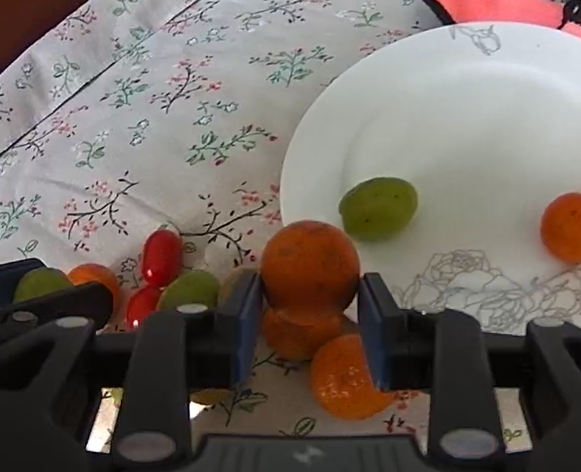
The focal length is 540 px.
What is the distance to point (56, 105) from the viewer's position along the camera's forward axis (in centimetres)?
40.5

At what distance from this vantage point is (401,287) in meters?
0.233

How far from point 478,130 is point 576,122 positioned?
0.177 ft

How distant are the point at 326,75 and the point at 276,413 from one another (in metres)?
0.220

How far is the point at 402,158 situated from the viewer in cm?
27.8

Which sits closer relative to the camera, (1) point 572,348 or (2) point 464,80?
(1) point 572,348

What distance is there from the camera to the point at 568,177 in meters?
0.240

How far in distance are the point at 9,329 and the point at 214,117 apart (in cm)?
23.4

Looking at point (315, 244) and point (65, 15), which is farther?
point (65, 15)

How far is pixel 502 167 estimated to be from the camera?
0.257 m

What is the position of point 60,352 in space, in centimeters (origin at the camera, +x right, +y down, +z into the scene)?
(-3.7, 2.0, 8.2)

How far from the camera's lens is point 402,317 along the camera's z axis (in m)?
0.105

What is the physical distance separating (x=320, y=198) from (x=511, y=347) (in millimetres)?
187

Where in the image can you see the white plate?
[497,116]

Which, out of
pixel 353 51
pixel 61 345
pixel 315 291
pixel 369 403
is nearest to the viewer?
pixel 61 345

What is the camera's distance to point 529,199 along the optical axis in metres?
0.242

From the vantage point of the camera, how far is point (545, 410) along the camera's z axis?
0.076 m

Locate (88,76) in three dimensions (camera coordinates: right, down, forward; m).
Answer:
(-0.167, -0.126, 0.414)
